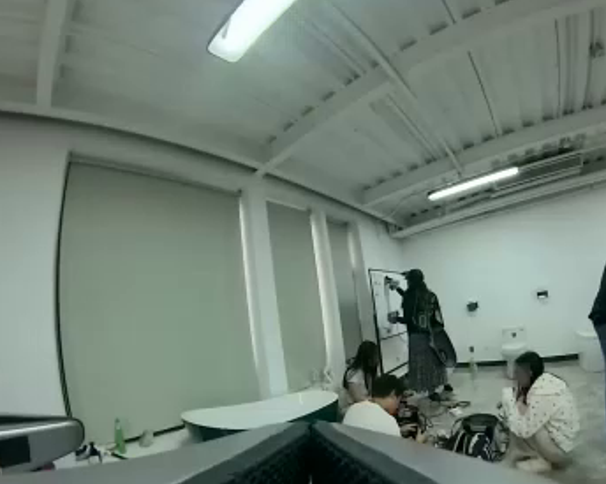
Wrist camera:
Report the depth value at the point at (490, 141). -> 2739 mm
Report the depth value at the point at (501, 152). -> 2655 mm
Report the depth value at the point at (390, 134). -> 2710 mm
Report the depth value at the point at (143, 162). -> 2055 mm
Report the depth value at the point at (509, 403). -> 1222 mm
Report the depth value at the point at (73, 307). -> 1469 mm
